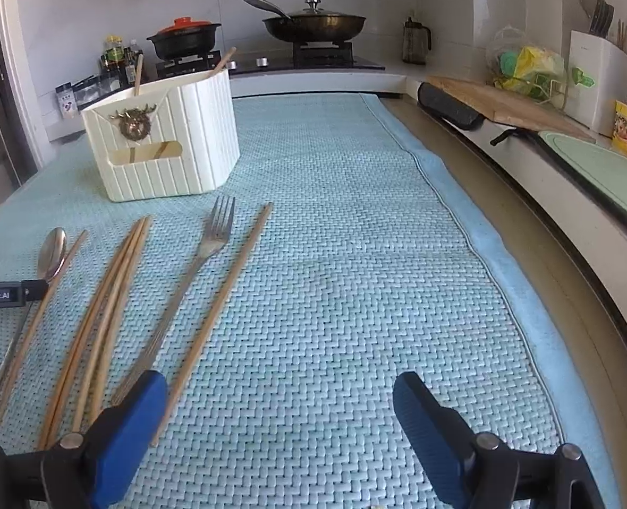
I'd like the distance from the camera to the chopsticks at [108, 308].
199 mm
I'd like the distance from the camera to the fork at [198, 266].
241 mm
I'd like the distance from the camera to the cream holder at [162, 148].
306 mm
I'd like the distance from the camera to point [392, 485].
121 mm
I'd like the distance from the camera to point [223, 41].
1076 mm
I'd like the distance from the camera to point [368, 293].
220 mm
